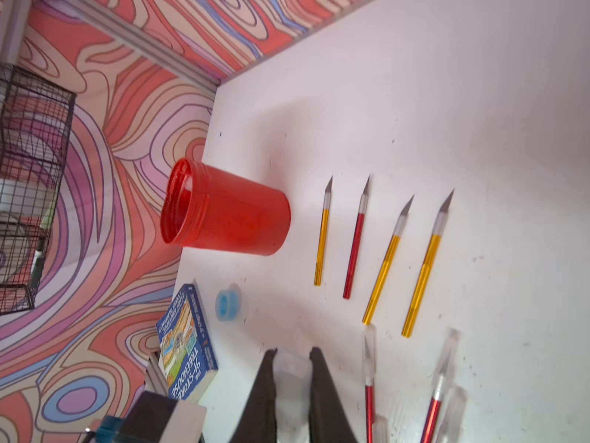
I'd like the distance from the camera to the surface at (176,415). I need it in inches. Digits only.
6.3
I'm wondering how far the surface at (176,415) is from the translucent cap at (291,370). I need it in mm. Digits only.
131
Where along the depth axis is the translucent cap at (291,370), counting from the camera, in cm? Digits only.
7.8
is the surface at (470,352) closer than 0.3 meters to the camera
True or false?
true
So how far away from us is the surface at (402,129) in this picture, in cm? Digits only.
27.9
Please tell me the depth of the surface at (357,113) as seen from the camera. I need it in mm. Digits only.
328
